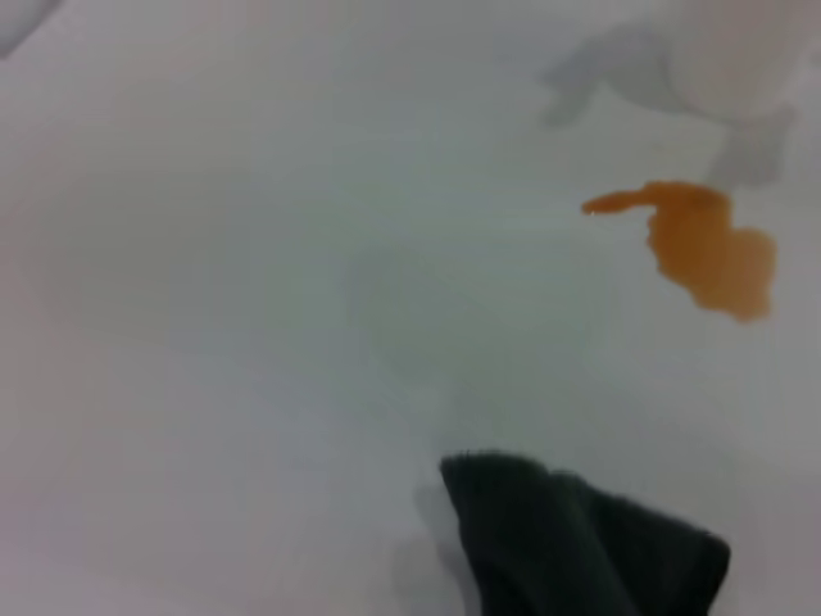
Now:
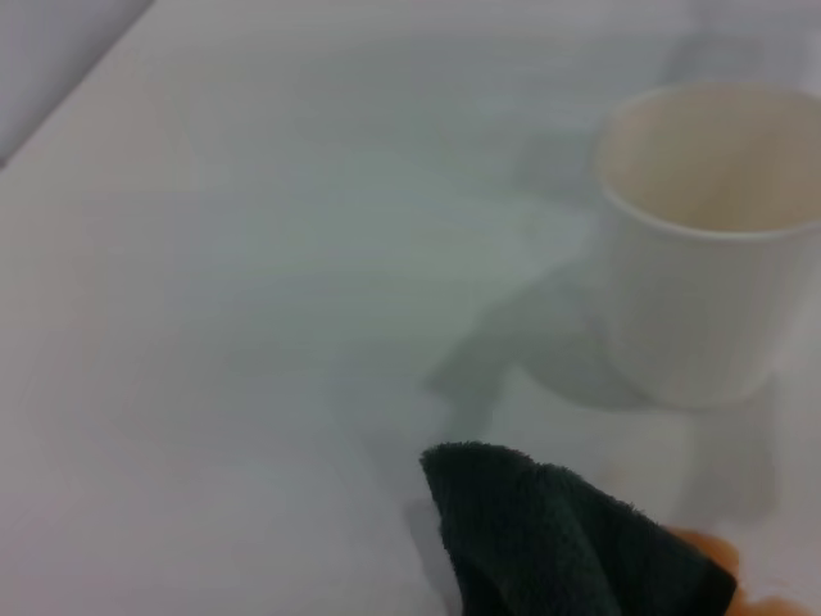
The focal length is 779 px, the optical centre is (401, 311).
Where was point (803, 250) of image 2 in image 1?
out of view
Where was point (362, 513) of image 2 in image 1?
[476, 151]
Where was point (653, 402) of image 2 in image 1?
[698, 117]
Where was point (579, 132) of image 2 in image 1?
out of view
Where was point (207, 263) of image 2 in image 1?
out of view
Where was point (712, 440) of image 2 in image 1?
[734, 144]
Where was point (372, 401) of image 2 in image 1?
[490, 89]
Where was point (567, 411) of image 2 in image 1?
[634, 114]
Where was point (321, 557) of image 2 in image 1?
[446, 170]
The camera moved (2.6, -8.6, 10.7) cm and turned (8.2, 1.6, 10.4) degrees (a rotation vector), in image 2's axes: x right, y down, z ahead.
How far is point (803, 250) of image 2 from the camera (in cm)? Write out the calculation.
Match in image 1: out of view, so can't triangulate
Depth by eye ~ 19.7 cm
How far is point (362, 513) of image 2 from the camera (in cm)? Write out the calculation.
Match in image 1: (476, 151)
Lens distortion: small
Without the rotation = (476, 151) rotated by (-8.2, -1.6, -10.4) degrees = (433, 256)
Shift in y = 256 - 513 = -257 px
Pixels from centre = 256 - 311 = -55 px
Depth = (focal length * move down - pixels from centre * move ahead) / shift = (779 * (-8.6) - (-55) * 10.7) / (-257) = (-6699.4 - (-588.5)) / (-257) = -6110.9 / (-257) = 23.8 cm
